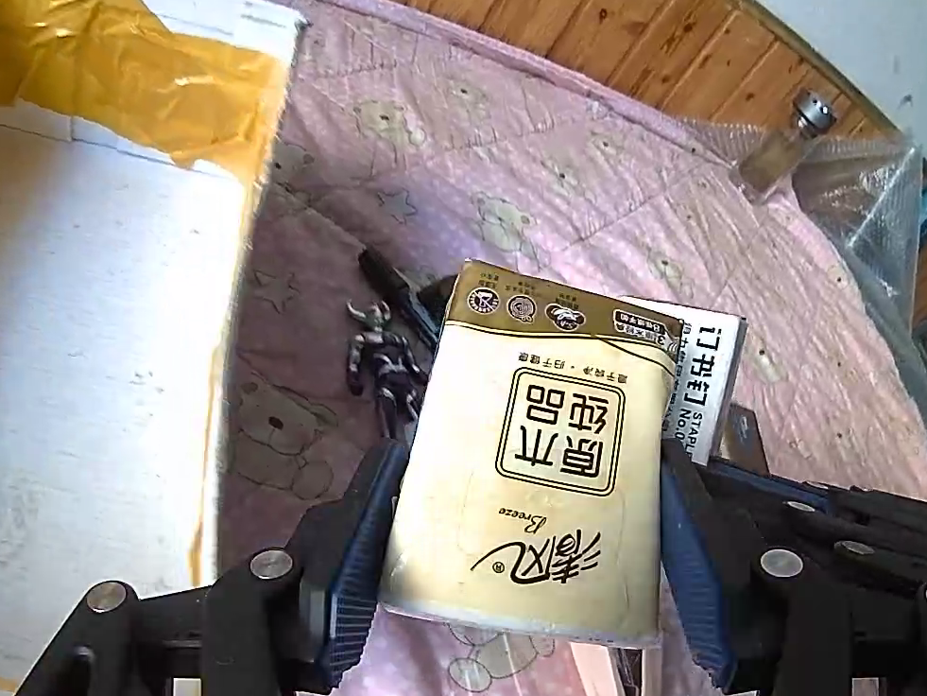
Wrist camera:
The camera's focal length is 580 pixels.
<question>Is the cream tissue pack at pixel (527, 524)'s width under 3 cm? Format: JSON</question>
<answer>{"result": false}</answer>
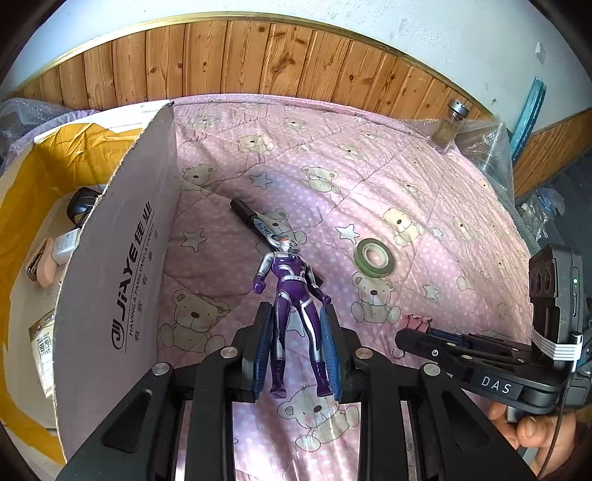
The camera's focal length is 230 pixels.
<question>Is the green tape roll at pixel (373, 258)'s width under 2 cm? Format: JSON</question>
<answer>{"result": false}</answer>
